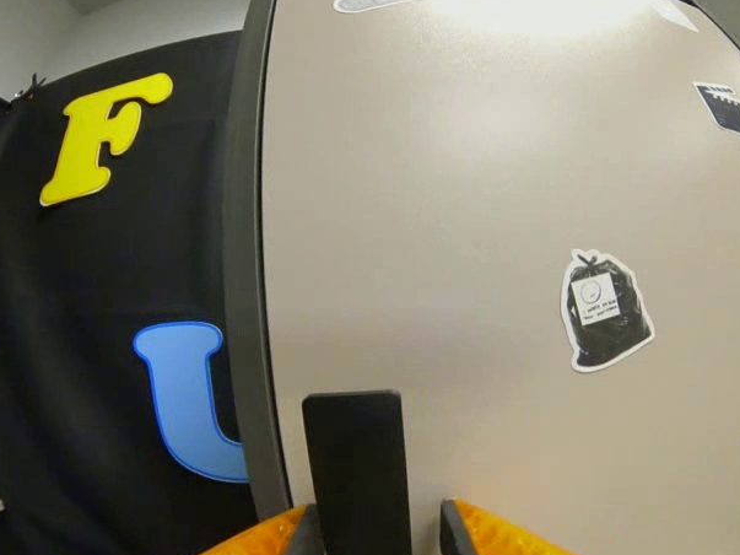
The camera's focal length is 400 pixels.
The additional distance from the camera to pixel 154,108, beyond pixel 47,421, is 4.7 inches.
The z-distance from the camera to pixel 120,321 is 21.7 inches.
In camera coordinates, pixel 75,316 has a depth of 21.3 inches.
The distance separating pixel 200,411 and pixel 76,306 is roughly 11.8 inches.
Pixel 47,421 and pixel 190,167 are 22.2 inches apart.
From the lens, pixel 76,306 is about 21.4 inches away.
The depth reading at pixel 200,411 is 21.3 inches.
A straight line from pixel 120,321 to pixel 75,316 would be 3.9 inches long.
